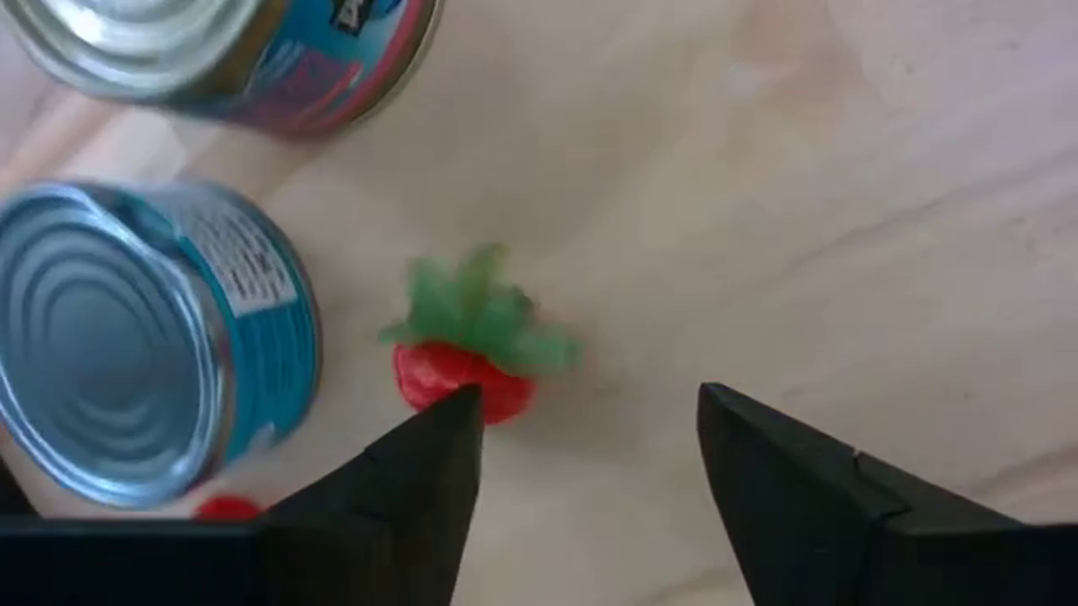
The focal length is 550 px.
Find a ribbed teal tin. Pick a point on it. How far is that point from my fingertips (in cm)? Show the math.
Where the fingertips would meet: pixel (594, 403), depth ≈ 11.0 cm
Ribbed teal tin: pixel (144, 344), depth ≈ 12.7 cm
Forward = object depth - fingertip depth = 12.7 - 11.0 = 1.7 cm
Right of the fingertips ≈ -10.4 cm
Down from the fingertips ≈ -1.1 cm
Total distance = sqrt(forward^2 + right^2 + down^2) = sqrt(1.7^2 + (-10.4)^2 + (-1.1)^2) = 10.6 cm
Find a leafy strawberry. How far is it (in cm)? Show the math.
Position in the image: (464, 352)
Edges: (413, 267), (520, 412)
Apparent span = sqrt((520 - 413)^2 + (412 - 267)^2) = 180 px
Actual span ≈ 4.5 cm
Depth = focal length * actual span / apparent span = 550 * 4.5 / 180 = 13.8 cm
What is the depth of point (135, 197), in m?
0.127
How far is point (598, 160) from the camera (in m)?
0.120
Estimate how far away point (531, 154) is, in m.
0.124
